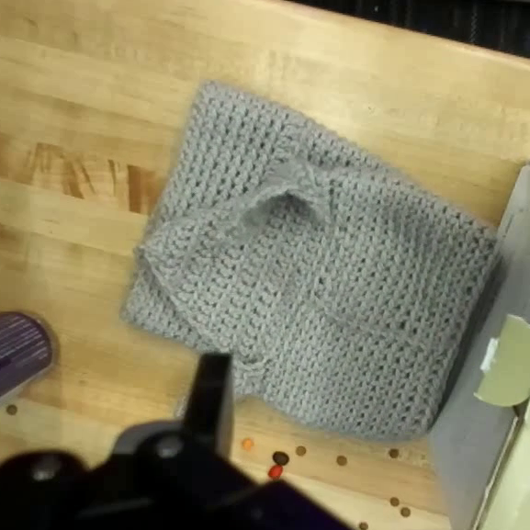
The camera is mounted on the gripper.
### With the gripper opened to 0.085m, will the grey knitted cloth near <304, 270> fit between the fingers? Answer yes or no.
No

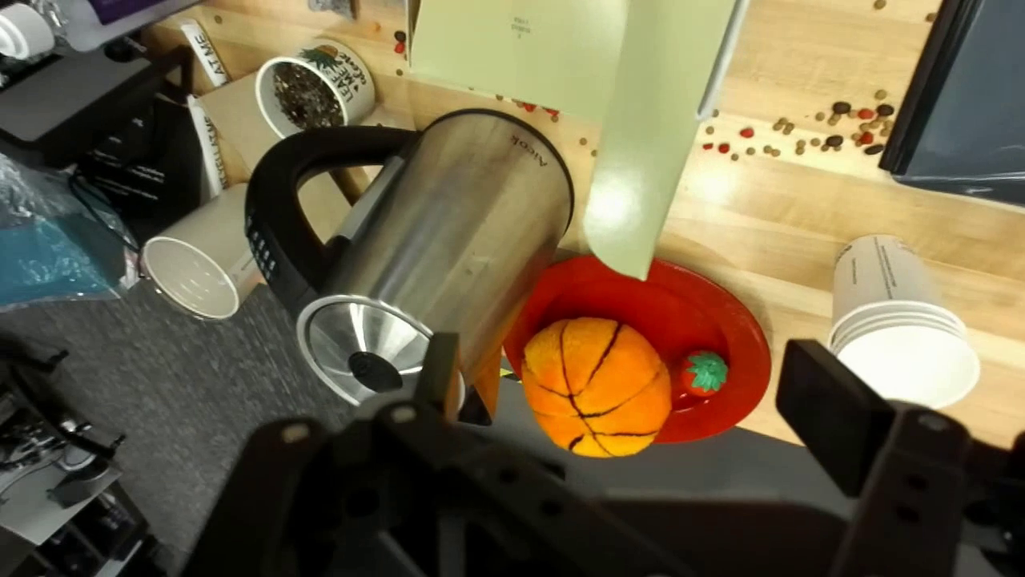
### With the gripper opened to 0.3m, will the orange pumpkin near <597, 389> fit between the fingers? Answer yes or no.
Yes

